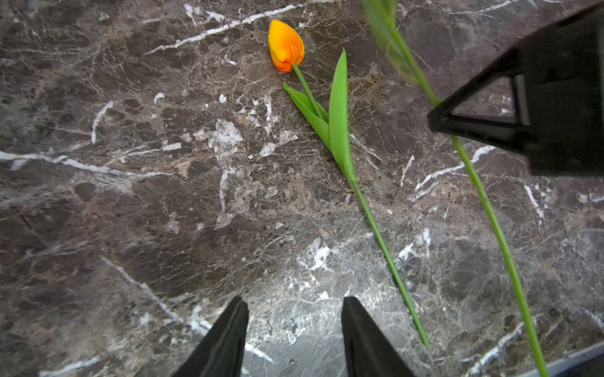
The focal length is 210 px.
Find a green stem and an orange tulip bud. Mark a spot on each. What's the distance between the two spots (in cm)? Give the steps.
Green stem: at (357, 190), depth ~ 22.1 cm
Orange tulip bud: at (286, 45), depth ~ 21.4 cm
Gap across the image ~ 15.7 cm
Depth gap = 22.1 - 21.4 = 0.7 cm
Straight-line distance = sqrt(gap across the image**2 + depth gap**2) = sqrt(15.7**2 + 0.7**2) = 15.7 cm
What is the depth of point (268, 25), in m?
0.24
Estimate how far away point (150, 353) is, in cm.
17.6
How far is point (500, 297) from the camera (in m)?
0.23
